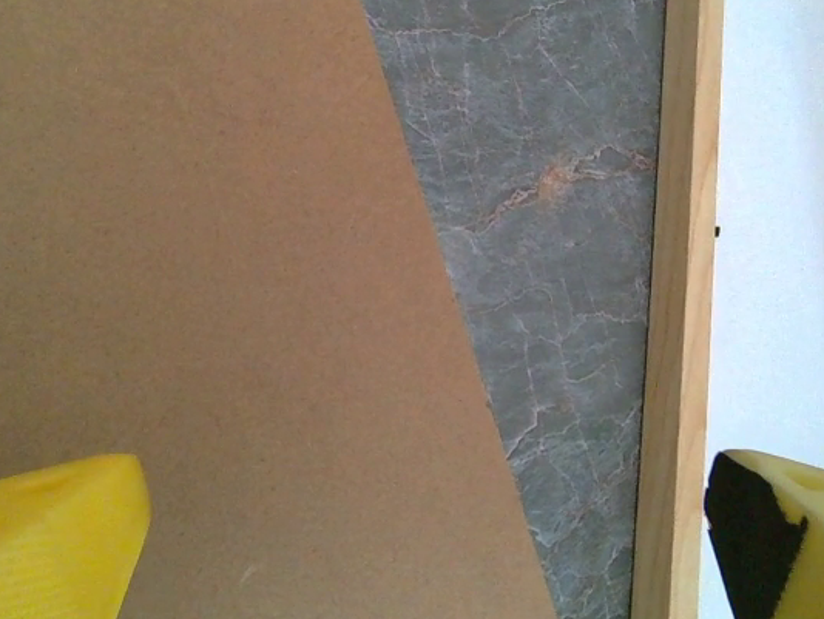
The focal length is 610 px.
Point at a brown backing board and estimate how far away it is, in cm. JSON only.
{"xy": [189, 273], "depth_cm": 13.5}
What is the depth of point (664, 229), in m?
0.216
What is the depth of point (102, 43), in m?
0.129
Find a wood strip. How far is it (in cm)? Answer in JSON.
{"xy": [676, 385], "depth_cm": 20.2}
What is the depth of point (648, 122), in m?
0.223
